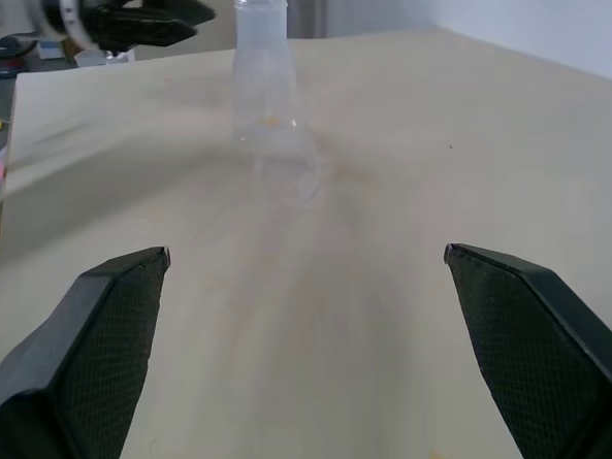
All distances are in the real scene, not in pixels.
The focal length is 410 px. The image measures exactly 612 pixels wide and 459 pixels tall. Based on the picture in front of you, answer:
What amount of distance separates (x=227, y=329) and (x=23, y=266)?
0.156m

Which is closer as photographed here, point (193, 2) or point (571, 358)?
point (571, 358)

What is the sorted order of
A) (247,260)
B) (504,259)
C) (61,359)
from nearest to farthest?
(61,359)
(504,259)
(247,260)

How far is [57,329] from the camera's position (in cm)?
6.0

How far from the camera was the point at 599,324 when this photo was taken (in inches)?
2.54

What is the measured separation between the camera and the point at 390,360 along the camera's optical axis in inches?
8.25

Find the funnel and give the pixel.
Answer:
(287, 173)

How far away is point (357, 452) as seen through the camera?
17.2cm

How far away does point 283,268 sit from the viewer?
26.9 cm

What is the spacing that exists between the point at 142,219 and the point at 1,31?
19.7cm

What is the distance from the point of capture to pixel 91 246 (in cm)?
28.5

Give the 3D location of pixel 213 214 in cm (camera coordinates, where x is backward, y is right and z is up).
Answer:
(-31.5, -7.2, 1.2)

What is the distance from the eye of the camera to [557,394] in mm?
64

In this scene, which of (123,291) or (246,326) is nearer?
(123,291)

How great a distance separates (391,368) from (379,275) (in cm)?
7.2

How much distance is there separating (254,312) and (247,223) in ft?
0.290

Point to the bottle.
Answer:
(266, 87)

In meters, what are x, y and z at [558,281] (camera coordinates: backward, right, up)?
(-0.073, 0.044, -0.009)

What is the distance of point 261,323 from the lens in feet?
0.756
